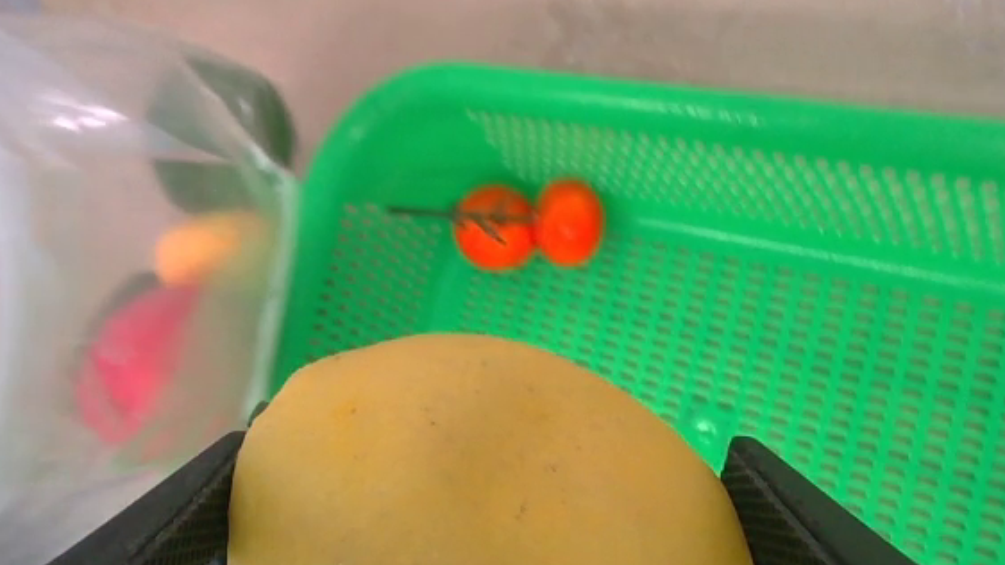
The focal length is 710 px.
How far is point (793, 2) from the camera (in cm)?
34.6
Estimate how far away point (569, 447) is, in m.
0.074
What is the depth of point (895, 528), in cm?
29.1
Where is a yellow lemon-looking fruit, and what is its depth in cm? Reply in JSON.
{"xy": [455, 501], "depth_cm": 6.8}
